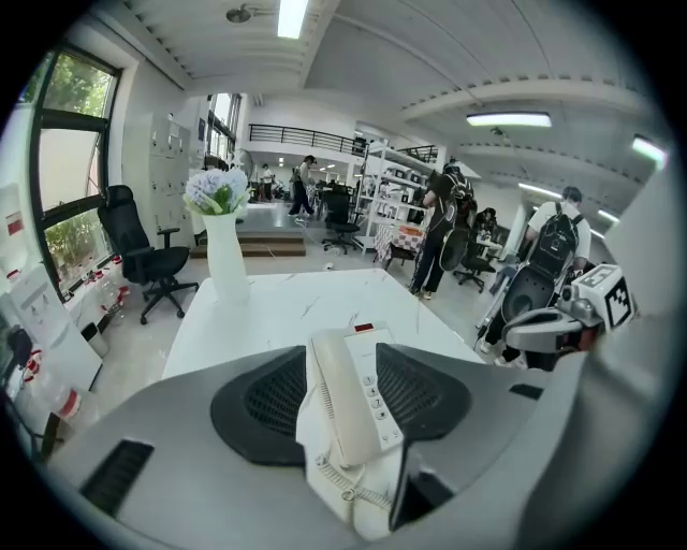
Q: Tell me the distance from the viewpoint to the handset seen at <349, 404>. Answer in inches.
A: 7.1 in.
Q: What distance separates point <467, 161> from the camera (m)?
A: 3.378 m.
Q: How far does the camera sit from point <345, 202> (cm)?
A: 288.7 cm.
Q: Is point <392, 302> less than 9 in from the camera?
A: No.
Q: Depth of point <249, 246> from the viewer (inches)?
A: 90.8 in.
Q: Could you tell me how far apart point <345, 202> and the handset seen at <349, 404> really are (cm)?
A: 308.0 cm.
